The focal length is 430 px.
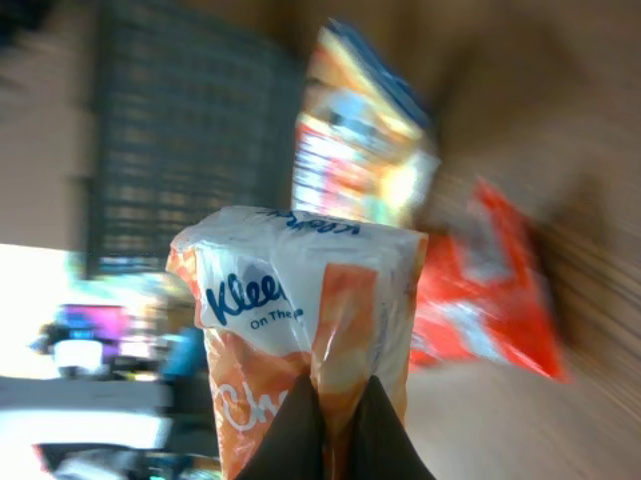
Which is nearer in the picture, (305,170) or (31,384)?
(305,170)

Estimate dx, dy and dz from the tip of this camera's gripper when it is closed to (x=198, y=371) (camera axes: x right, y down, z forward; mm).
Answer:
(-154, 129, 448)

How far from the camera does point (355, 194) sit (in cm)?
36.7

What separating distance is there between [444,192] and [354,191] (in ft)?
0.247

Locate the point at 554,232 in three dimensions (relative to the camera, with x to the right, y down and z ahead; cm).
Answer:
(13.3, -0.4, 23.9)

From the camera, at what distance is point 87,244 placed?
0.590 metres

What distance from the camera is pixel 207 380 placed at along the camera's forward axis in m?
0.538

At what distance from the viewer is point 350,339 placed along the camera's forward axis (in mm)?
87

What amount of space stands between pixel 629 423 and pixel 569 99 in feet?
0.559

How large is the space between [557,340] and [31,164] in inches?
40.77

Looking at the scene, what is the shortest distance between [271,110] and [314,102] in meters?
0.304

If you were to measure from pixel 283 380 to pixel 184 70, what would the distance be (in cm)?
54.6

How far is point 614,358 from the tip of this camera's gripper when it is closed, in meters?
0.179

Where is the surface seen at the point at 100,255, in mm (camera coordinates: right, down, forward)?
(-300, 21, 602)

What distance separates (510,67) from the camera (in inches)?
11.01

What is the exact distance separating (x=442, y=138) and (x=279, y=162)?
0.363 m

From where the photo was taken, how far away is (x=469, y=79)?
0.316 m

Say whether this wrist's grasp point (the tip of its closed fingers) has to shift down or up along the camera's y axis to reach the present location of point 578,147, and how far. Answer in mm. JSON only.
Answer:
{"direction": "up", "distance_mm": 85}

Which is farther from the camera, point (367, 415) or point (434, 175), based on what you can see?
point (434, 175)

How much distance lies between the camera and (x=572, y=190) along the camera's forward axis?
0.232 m

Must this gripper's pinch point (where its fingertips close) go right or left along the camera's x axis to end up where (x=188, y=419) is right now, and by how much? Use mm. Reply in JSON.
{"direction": "left", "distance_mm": 155}

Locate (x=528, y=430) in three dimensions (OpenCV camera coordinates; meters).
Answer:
(0.120, 0.110, 0.245)

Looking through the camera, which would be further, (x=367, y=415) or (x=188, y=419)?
(x=188, y=419)

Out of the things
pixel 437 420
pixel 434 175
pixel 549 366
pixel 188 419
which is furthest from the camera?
pixel 188 419

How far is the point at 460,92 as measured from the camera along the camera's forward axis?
0.324 metres

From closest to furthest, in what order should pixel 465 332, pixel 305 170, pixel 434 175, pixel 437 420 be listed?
pixel 465 332, pixel 437 420, pixel 434 175, pixel 305 170

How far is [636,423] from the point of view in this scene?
0.192m
